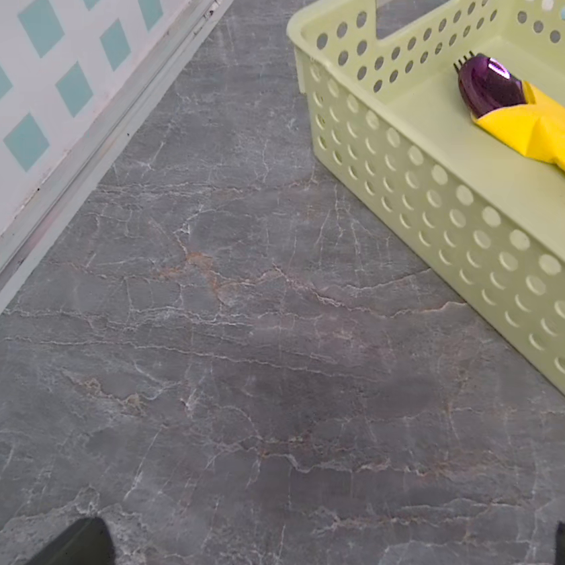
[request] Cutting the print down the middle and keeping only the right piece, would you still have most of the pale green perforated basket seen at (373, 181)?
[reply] yes
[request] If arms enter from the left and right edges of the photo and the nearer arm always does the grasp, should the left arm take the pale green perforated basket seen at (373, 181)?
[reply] no
